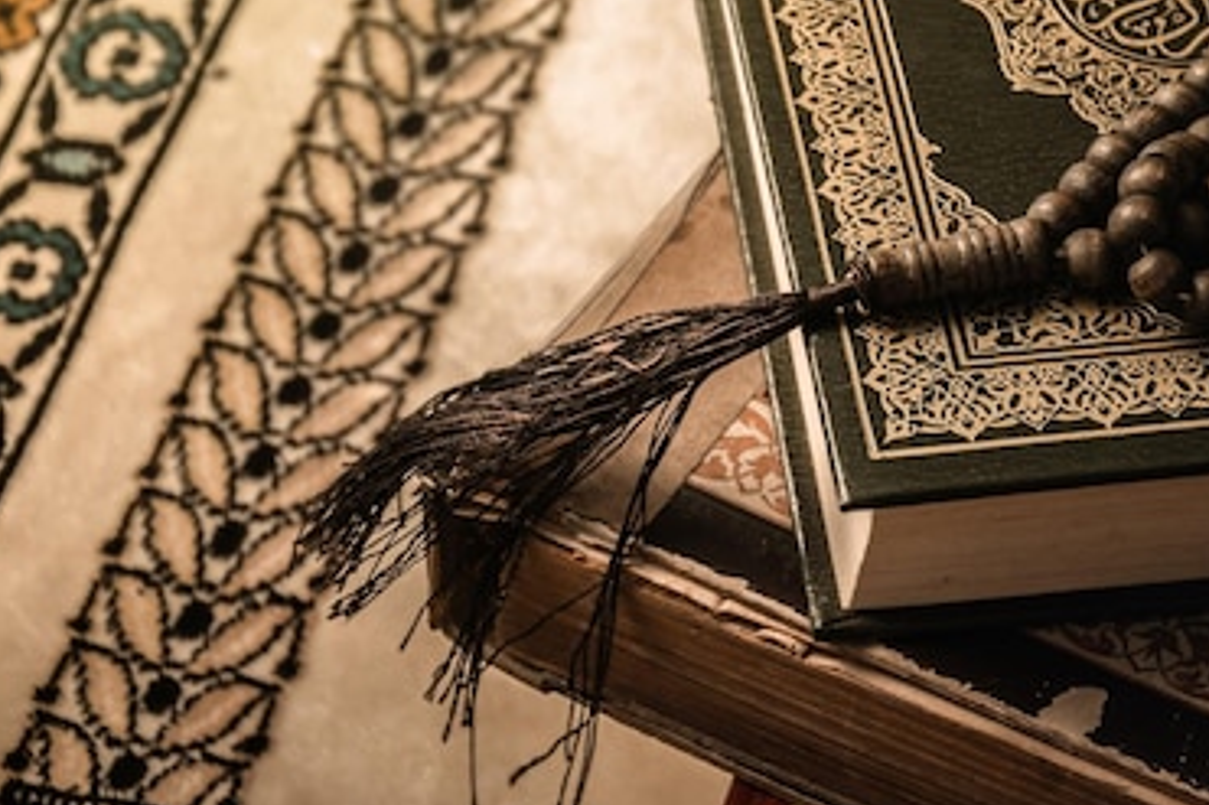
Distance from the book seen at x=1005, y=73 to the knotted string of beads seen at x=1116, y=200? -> 3.3 centimeters.
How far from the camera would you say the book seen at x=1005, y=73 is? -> 61.3 centimeters.
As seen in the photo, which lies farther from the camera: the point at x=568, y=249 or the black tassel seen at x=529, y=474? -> The point at x=568, y=249.
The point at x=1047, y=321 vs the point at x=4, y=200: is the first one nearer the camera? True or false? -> True.
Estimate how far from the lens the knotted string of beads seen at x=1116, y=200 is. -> 59.4 centimeters.
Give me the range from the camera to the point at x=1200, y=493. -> 57.4 centimeters.
